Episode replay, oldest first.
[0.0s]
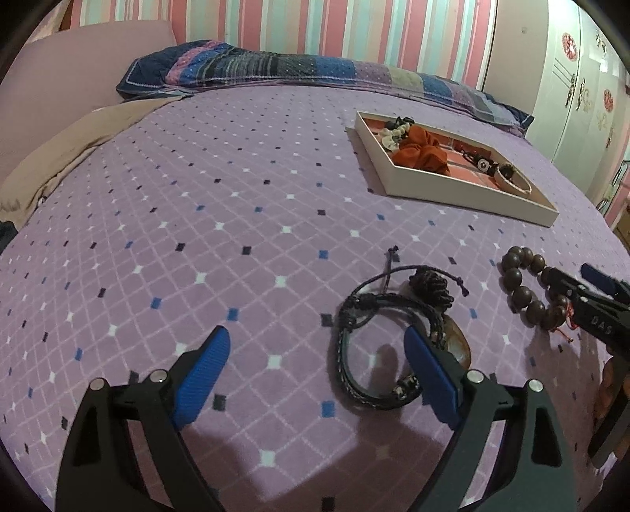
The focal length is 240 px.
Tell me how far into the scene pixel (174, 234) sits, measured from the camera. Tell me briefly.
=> I'd estimate 0.172 m.
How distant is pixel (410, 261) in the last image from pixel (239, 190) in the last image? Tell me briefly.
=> Around 0.167 m, point to point.
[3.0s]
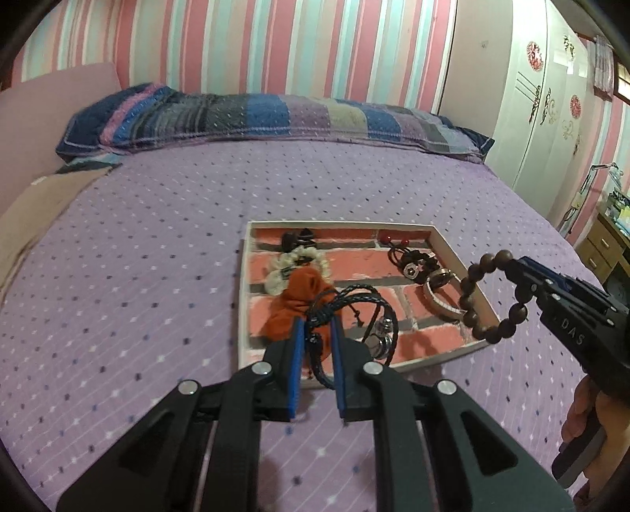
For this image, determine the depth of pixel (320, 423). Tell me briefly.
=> Depth: 0.188 m.
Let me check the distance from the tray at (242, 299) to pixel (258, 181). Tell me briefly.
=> Roughly 0.367 m.
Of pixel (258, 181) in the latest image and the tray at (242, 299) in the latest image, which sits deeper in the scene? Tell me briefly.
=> My answer is pixel (258, 181) in the latest image.
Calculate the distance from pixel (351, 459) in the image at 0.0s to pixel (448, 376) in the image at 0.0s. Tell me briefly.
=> They're about 0.062 m apart.
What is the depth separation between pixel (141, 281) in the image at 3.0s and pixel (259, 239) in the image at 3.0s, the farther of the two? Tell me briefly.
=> 0.087 m.
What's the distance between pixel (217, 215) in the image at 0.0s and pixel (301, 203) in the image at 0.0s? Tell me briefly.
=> Best guess: 0.075 m.
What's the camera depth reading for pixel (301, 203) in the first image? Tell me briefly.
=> 0.214 m or so.
